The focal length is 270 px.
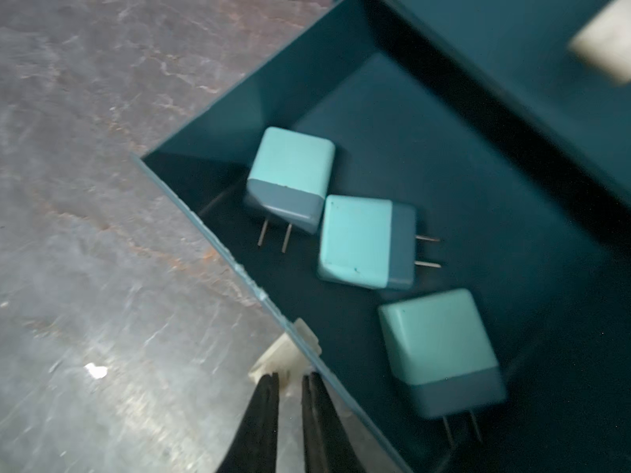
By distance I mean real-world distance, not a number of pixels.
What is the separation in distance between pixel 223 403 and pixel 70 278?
10.9 cm

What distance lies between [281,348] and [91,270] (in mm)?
117

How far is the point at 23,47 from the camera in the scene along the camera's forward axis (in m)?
0.171

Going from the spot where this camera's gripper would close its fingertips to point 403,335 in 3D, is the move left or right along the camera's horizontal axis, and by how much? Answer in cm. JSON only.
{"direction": "right", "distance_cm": 4.8}

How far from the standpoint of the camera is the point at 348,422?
0.138 meters

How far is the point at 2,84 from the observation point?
0.162 meters

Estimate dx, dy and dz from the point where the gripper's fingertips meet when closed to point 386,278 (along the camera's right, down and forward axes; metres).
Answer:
(0.043, -0.031, 0.038)

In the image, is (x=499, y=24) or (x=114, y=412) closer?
(x=499, y=24)

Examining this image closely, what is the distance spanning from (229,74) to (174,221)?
10.6cm

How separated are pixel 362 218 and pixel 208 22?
185 mm

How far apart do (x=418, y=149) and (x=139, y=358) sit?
199mm

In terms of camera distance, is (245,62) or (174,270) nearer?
(174,270)

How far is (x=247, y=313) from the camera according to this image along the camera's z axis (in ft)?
0.477

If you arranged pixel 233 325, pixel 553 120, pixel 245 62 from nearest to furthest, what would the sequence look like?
pixel 553 120
pixel 233 325
pixel 245 62

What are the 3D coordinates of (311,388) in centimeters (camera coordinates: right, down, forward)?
(-0.2, 4.5, 8.5)

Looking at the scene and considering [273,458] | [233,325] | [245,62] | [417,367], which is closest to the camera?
[273,458]

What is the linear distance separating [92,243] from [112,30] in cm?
15.4

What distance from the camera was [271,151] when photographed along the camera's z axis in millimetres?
143

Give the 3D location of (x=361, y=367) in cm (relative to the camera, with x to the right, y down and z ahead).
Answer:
(2.3, 6.4, 14.2)

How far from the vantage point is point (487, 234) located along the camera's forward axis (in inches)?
6.54

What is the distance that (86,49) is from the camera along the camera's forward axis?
0.176m

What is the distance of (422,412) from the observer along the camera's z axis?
12.0cm

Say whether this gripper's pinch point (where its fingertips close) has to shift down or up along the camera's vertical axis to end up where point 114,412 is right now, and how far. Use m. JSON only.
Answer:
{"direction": "down", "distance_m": 0.034}

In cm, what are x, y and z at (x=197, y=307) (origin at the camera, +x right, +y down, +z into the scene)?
(-6.7, 3.7, 14.3)

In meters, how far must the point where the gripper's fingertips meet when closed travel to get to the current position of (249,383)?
0.054

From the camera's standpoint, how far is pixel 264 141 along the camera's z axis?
145 millimetres
